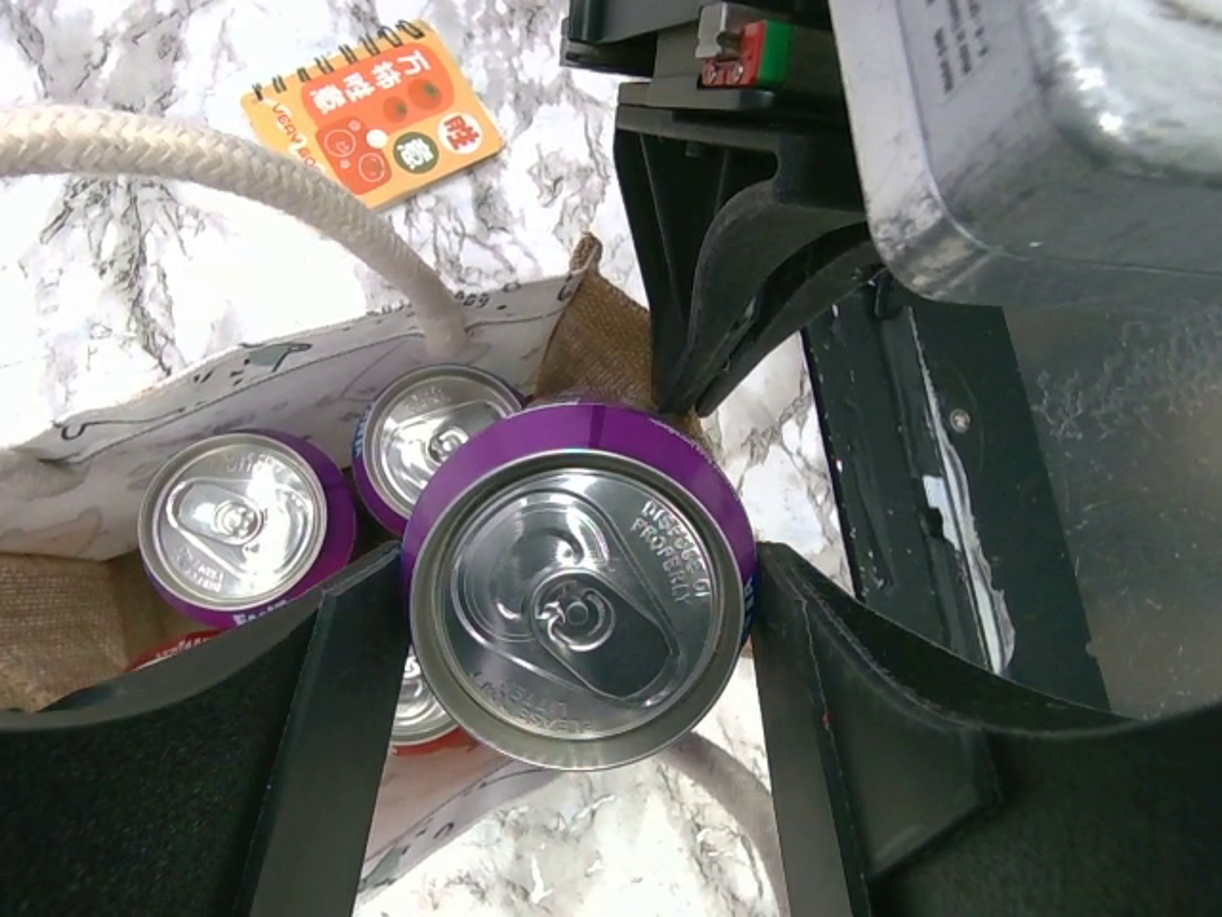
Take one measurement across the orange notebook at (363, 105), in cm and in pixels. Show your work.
Actual size ~ 8.2 cm
Endpoints: (338, 52), (407, 195)
Apparent size = sqrt((407 - 338)**2 + (195 - 52)**2) = 159 px
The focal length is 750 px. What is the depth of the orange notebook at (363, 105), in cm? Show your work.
Distance = focal length * actual size / apparent size = 750 * 8.2 / 159 = 38.7 cm
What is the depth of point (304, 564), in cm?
22.9
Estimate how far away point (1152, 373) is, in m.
0.436
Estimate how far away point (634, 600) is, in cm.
11.8
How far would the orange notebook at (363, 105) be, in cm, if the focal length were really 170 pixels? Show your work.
Distance = focal length * actual size / apparent size = 170 * 8.2 / 159 = 8.8 cm
